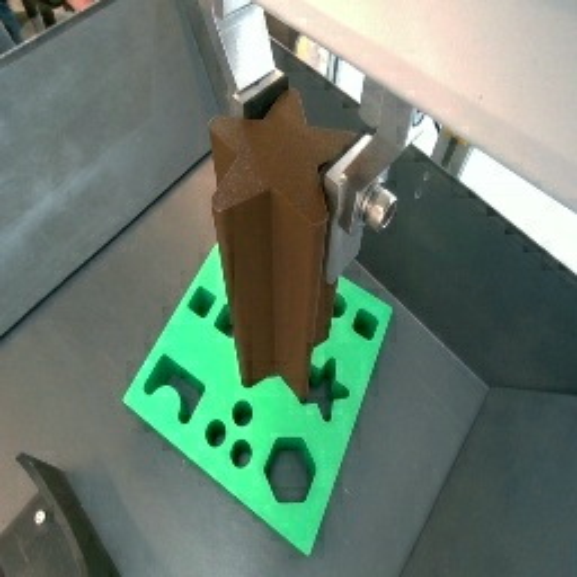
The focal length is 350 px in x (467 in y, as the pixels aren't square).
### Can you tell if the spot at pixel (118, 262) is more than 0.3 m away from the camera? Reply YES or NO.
YES

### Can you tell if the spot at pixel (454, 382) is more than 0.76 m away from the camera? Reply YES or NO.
NO

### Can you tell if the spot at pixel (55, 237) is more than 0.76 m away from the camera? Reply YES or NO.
NO

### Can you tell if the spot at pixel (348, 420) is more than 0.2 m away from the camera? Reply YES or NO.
YES

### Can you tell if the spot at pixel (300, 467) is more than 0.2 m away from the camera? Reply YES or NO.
YES

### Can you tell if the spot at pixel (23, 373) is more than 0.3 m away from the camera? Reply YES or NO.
YES

